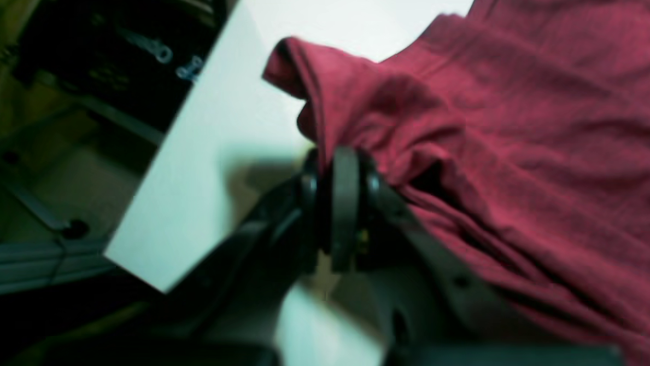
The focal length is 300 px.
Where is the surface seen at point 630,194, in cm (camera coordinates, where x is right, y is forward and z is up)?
(16.3, 15.2, -0.6)

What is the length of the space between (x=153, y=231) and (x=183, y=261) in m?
0.03

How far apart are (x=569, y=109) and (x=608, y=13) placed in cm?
7.5

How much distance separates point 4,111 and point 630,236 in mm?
1675

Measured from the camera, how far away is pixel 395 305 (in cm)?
8.2

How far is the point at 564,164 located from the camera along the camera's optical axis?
0.16 metres

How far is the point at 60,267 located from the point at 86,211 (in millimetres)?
753

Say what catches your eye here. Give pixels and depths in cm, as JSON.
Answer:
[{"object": "table", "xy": [233, 122], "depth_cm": 20.4}, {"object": "t-shirt", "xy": [523, 122], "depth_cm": 17.1}]

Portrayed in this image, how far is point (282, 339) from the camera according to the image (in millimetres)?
178

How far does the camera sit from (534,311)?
0.478ft

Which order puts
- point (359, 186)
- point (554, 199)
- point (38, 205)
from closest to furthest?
point (359, 186)
point (554, 199)
point (38, 205)

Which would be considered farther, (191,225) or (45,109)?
(45,109)

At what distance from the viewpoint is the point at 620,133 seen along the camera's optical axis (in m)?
0.16

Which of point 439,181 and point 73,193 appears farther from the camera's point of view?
point 73,193

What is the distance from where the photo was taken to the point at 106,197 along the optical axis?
1059 mm

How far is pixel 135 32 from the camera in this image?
2.345 ft

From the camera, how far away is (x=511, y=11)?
0.611ft

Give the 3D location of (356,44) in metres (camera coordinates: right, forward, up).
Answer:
(0.021, 0.200, 0.093)
